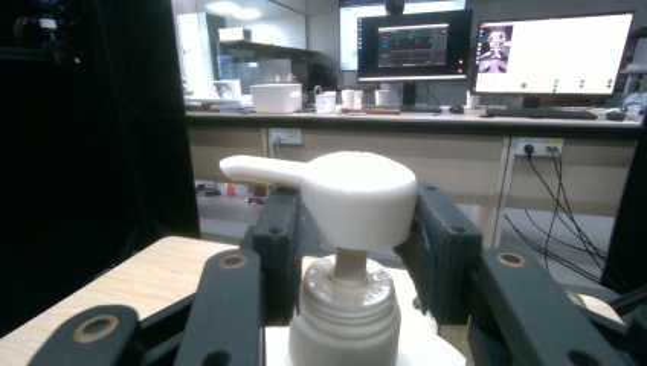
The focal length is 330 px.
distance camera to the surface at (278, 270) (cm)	7.6
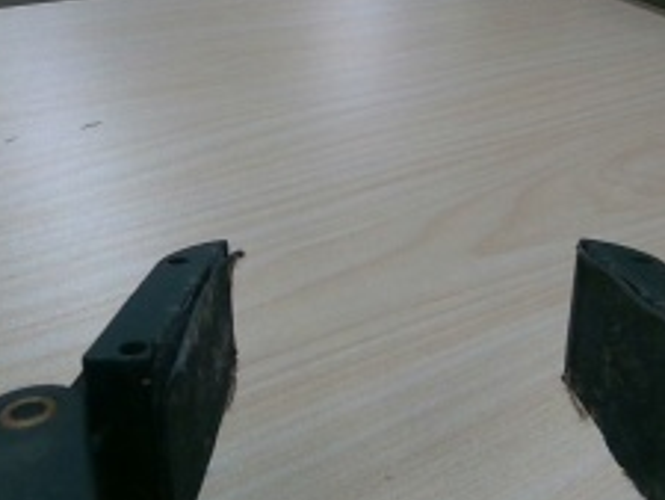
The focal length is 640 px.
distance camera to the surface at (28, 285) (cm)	19.5
